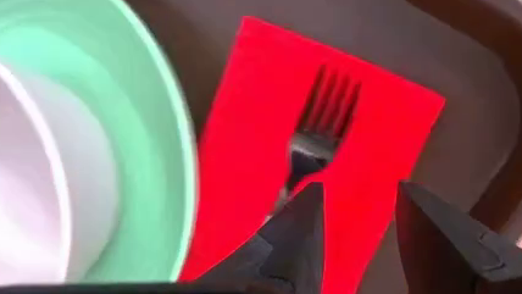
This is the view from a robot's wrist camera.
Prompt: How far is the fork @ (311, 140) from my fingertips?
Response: Estimated at 10.6 centimeters.

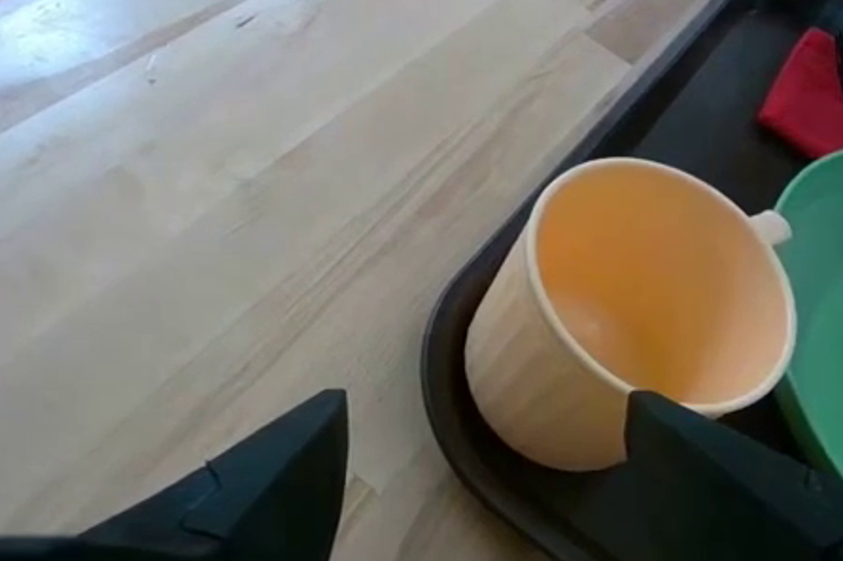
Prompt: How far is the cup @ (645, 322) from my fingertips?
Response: Estimated at 14.5 centimeters.

